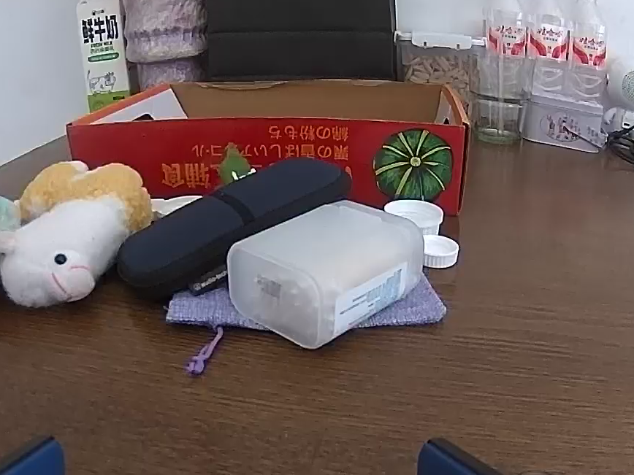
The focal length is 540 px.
**Which border of the frame, right or left, lies nearest the red cardboard box at (191, 136)?**
Left.

**Someone directly behind the camera, looking where it looks, wants to face the red cardboard box at (191, 136). Should they turn left or right?**
Left.

